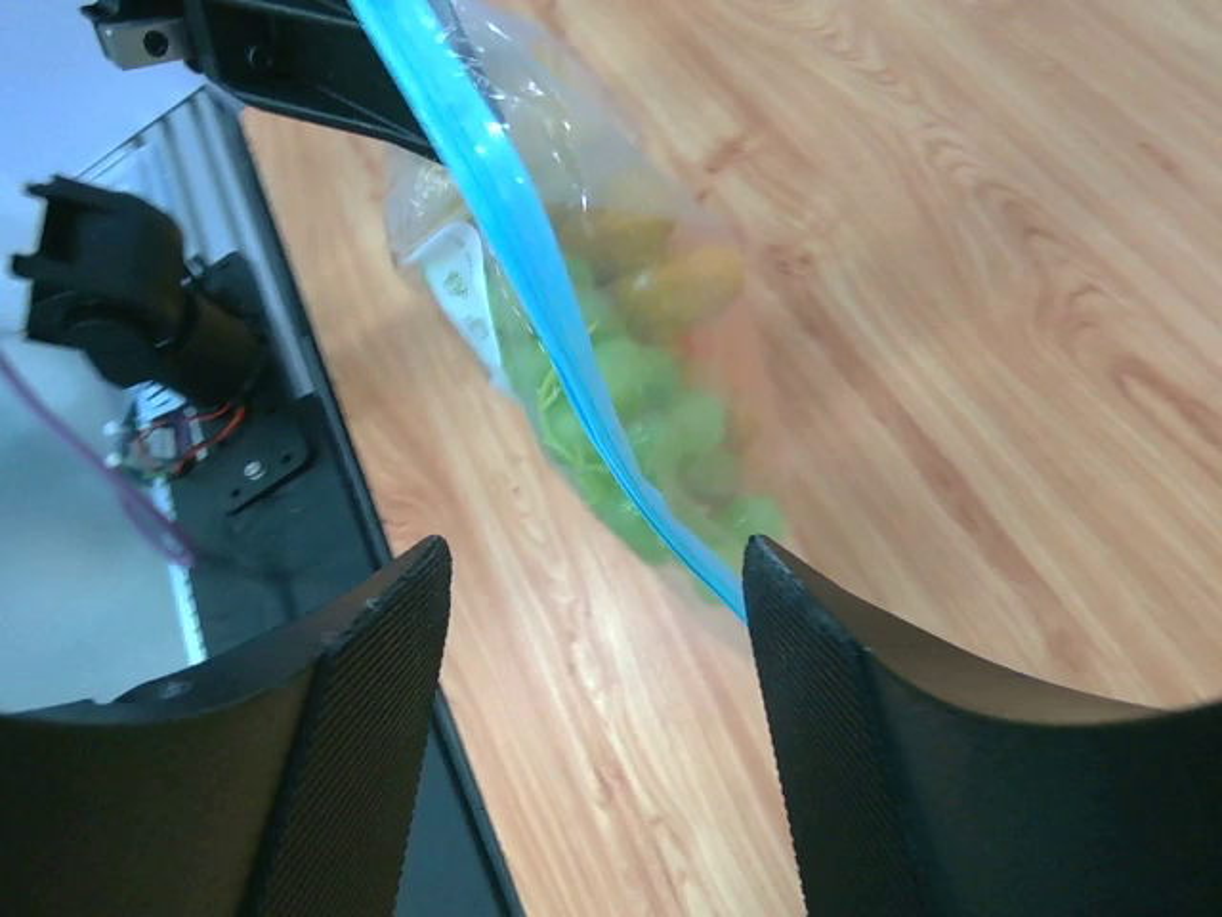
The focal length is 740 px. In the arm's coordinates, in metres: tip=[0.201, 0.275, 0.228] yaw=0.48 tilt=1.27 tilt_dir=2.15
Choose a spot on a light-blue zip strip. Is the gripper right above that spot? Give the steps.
Light-blue zip strip: at (468, 138)
Spot straight below the gripper: (743, 669)
Gap right in the image: about -0.014 m
Gap up in the image: about 0.077 m
Image right, in the arm's axes = (cos(yaw), sin(yaw)) = (cos(0.48), sin(0.48)) = (0.887, 0.462)
Image up, in the arm's axes = (-sin(yaw), cos(yaw)) = (-0.462, 0.887)
Move = gap right * image right + gap up * image up = -0.014 * (0.887, 0.462) + 0.077 * (-0.462, 0.887) = (-0.048, 0.062) m
New position = tip + move = (0.201, 0.275) + (-0.048, 0.062) = (0.153, 0.337) m
Length of the move = sqrt((-0.048)^2 + 0.062^2) = 0.078 m
Lined up (within 0.02 m)? 0.078 >= 0.02, so no
